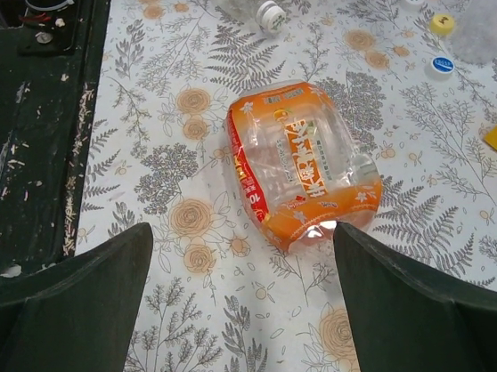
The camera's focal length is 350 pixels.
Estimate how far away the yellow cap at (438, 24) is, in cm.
45.7
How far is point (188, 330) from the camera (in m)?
0.291
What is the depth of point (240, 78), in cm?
42.6
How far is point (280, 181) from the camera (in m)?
0.305
